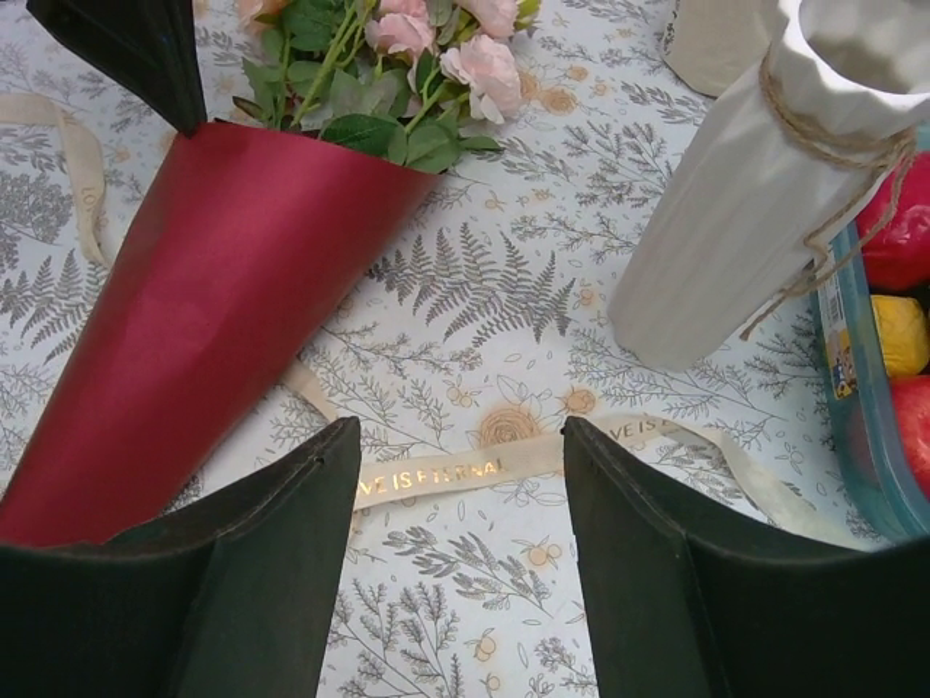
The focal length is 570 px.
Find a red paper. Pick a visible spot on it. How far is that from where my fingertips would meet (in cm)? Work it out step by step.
Where the fingertips would meet: pixel (460, 429), depth ≈ 14.9 cm
Red paper: pixel (259, 224), depth ≈ 32.5 cm
Forward = object depth - fingertip depth = 32.5 - 14.9 = 17.6 cm
Right of the fingertips ≈ -11.6 cm
Down from the fingertips ≈ -9.4 cm
Total distance = √(forward² + right² + down²) = √(17.6² + (-11.6)² + (-9.4)²) = 23.1 cm
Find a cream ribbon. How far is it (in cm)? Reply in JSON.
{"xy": [393, 480], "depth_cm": 37.0}
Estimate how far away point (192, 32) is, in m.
0.302
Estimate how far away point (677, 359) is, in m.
0.380
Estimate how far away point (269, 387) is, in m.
0.381
